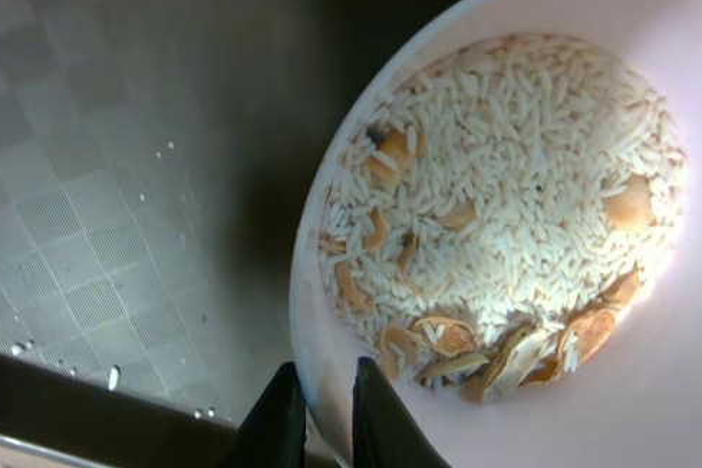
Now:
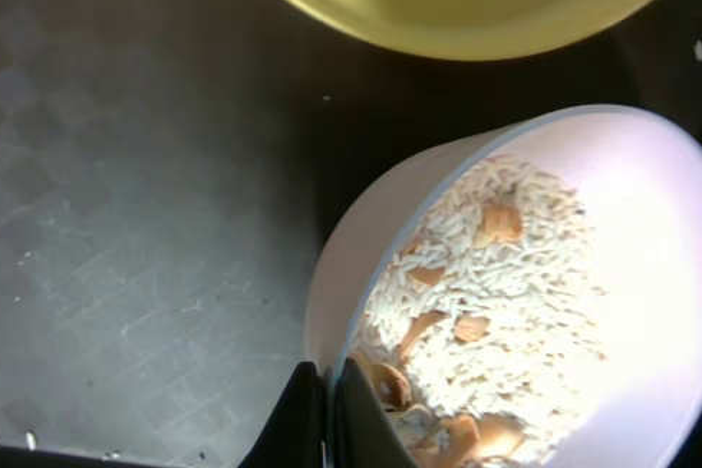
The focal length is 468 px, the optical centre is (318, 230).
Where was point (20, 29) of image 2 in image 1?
out of view
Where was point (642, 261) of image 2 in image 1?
out of view
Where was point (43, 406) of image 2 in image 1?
[140, 352]
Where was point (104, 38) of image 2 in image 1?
out of view
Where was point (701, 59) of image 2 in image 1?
out of view
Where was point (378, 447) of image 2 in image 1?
on the gripper
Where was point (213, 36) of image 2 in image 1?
out of view
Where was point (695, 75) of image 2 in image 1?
out of view
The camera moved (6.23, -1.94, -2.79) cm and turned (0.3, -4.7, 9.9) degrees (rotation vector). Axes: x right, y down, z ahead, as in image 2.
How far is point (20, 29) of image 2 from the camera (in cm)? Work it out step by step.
Match in image 1: out of view, so can't triangulate
Depth by eye ≈ 13.6 cm
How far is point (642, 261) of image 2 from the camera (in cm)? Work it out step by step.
Match in image 1: out of view, so can't triangulate
Depth by eye ≈ 13.7 cm
